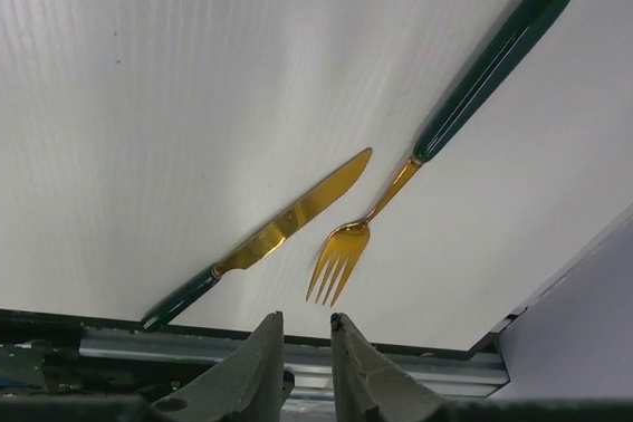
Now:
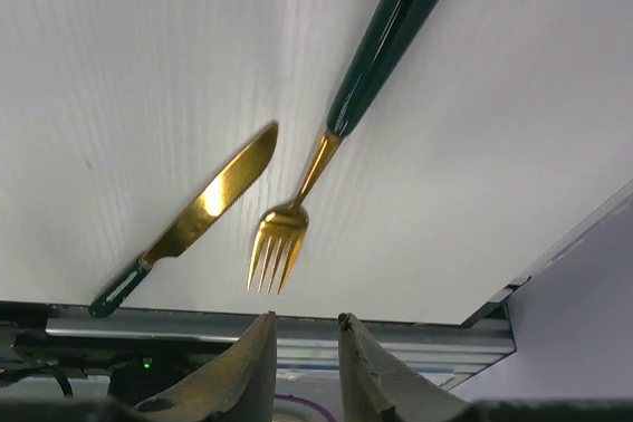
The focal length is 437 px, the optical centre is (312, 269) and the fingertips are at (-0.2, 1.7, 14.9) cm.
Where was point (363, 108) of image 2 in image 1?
[449, 137]
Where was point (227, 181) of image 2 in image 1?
[315, 198]
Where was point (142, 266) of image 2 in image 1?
[213, 275]
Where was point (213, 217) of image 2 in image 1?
[292, 230]
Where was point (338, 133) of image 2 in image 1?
[422, 158]
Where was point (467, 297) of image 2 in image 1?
[477, 322]
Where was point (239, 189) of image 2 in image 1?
[323, 205]
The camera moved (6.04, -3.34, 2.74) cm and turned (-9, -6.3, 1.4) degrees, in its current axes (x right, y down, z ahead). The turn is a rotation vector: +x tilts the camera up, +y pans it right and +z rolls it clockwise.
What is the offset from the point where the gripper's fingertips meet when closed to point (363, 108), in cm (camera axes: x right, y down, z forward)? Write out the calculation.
Same point in image 1: (449, 137)
Lens distortion: small
With the camera's turn undone = (449, 137) rotated by (9, 6.3, -1.4) degrees = (511, 45)
Parallax in x = 511 - 363 = 148 px
Pixels from centre = 511 - 312 = 199 px
Depth = (focal length × move right - pixels from centre × move ahead) / parallax = (437 × 6.04 - 199 × 2.74) / 148 = (2639.48 - 545.26) / 148 = 2094.22 / 148 = 14.2 cm
Right of the camera = (x - centre x) × depth / focal length = (363 - 312) × 14.2 / 437 = 1.7 cm
Down from the camera = (y - centre y) × depth / focal length = (108 - 269) × 14.2 / 437 = -5.2 cm
Offset = (right, down, depth) - fingertips = (1.7, -5.2, 14.2) - (-0.2, 1.7, 14.9) = (1.9, -6.9, -0.7) cm
Between the fingers? no
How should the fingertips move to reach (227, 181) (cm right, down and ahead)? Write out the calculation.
Same point in image 1: (315, 198)
Lens distortion: small
With the camera's turn undone = (315, 198) rotated by (9, 6.3, -1.4) degrees = (362, 124)
Parallax in x = 362 - 227 = 135 px
Pixels from centre = 362 - 312 = 50 px
Depth = (focal length × move right - pixels from centre × move ahead) / parallax = (437 × 6.04 - 50 × 2.74) / 135 = (2639.48 - 137) / 135 = 2502.48 / 135 = 18.5 cm
Right of the camera = (x - centre x) × depth / focal length = (227 - 312) × 18.5 / 437 = -3.6 cm
Down from the camera = (y - centre y) × depth / focal length = (181 - 269) × 18.5 / 437 = -3.7 cm
Offset = (right, down, depth) - fingertips = (-3.6, -3.7, 18.5) - (-0.2, 1.7, 14.9) = (-3.4, -5.4, 3.6) cm
Between the fingers? no
